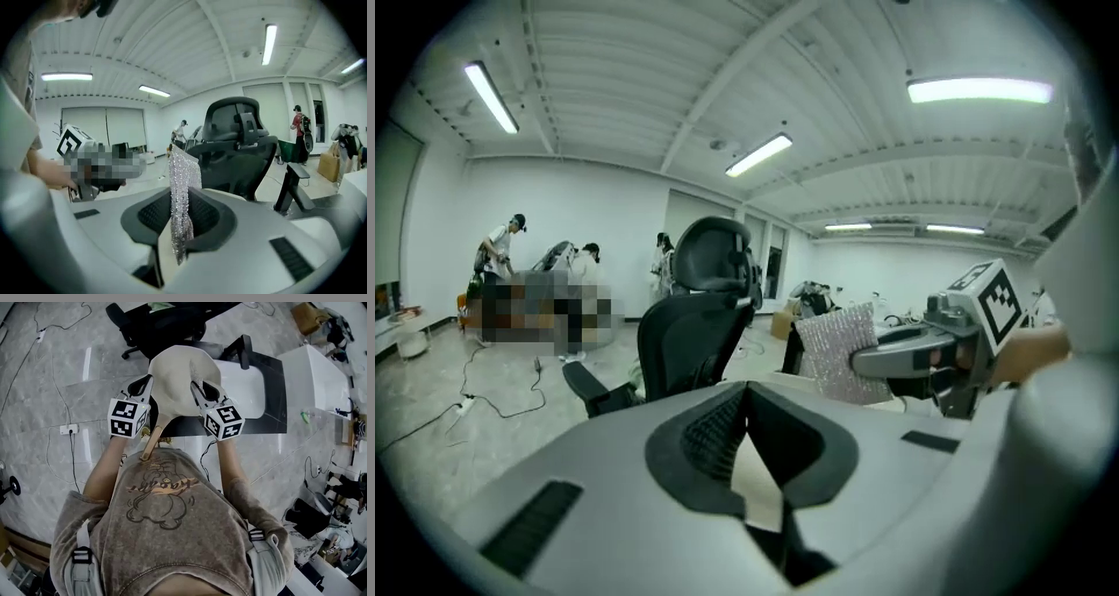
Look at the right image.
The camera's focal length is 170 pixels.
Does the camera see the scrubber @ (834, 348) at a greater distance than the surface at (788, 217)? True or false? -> false
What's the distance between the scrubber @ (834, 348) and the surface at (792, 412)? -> 13.2 cm
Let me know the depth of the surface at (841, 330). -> 17.4 cm
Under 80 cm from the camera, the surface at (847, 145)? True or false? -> false
